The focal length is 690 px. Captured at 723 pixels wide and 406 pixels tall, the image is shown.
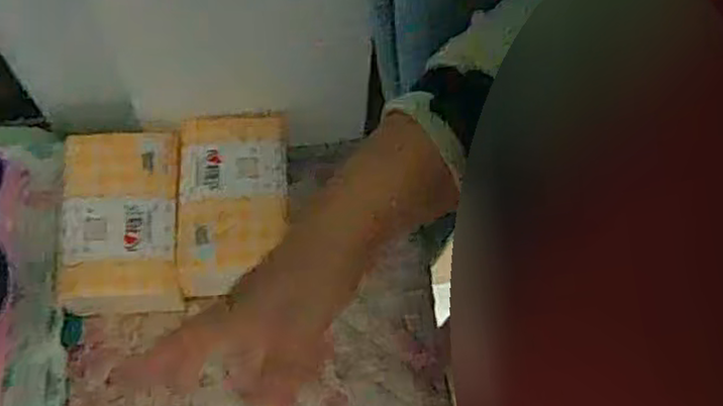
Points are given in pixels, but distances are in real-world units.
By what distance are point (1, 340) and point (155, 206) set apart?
0.17 meters

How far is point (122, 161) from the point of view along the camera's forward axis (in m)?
0.65

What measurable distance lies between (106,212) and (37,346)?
0.13 meters

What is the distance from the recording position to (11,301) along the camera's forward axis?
0.58 meters

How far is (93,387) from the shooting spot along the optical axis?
65.1cm

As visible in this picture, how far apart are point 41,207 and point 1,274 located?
0.315 feet

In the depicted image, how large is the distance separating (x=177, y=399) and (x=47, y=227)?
0.662 ft

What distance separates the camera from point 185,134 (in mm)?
669

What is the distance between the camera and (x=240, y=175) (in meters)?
0.66

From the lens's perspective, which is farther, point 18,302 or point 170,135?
point 170,135

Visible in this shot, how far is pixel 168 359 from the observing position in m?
0.67

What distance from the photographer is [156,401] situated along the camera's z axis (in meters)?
0.65

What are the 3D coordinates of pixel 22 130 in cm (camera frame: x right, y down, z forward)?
(-33.9, -7.2, 69.4)

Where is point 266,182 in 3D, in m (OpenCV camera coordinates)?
(-0.090, -0.020, 0.655)

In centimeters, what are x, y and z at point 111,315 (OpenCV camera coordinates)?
(-24.2, 10.9, 67.1)

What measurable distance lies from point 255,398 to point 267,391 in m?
0.01

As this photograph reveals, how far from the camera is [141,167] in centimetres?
64.8

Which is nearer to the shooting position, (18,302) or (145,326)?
(18,302)

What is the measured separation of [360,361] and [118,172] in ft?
0.95

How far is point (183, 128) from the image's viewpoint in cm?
67.4
